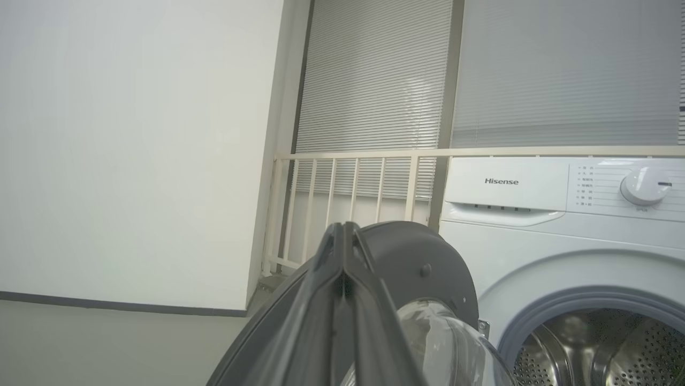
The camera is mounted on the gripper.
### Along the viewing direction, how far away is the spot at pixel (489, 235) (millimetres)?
490

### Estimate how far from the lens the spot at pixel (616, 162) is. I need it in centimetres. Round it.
39

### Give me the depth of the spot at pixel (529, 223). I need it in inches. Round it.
18

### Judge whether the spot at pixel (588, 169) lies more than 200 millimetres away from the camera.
yes

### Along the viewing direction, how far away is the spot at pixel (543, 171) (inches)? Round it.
18

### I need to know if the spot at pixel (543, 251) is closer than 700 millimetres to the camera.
yes

